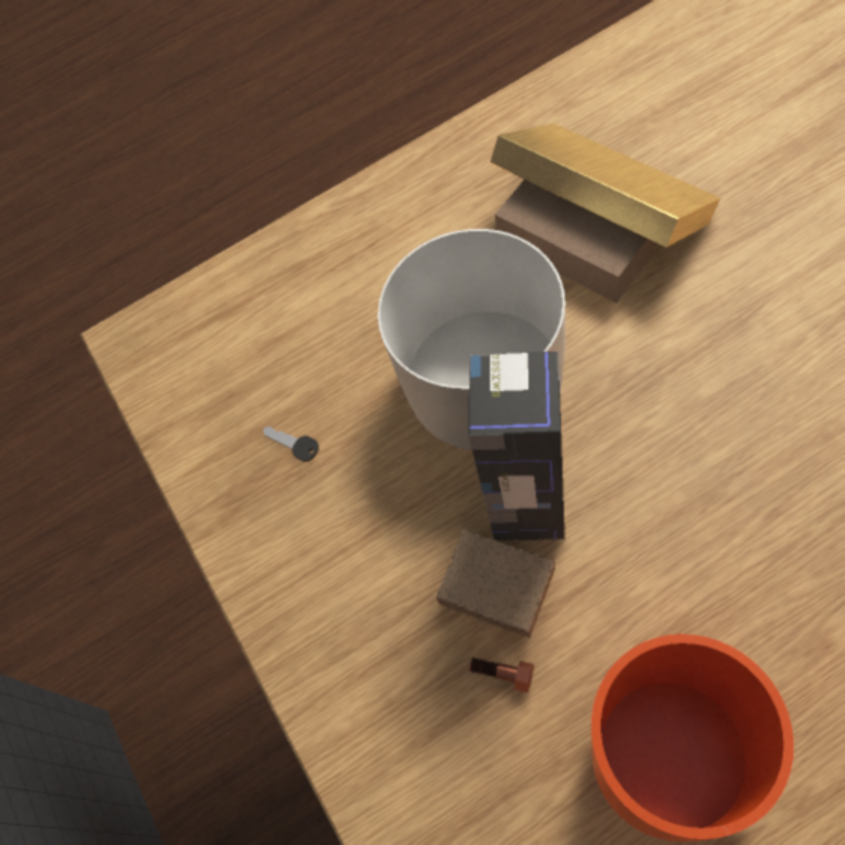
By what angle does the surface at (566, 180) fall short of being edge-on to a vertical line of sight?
37 degrees

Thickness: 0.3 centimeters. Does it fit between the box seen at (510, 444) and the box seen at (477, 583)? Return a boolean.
true

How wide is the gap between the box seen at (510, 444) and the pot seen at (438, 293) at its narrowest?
1.6 centimeters

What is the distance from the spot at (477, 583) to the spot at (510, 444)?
14.4 centimeters

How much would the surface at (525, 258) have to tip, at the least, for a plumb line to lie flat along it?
0 degrees

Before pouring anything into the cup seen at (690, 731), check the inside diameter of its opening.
8.5 centimeters

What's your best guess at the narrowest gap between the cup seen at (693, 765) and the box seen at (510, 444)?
9.8 centimeters

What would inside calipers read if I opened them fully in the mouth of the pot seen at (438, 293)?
11.5 centimeters

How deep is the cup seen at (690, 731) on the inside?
10.2 centimeters

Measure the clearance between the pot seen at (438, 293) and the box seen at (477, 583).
6.2 centimeters

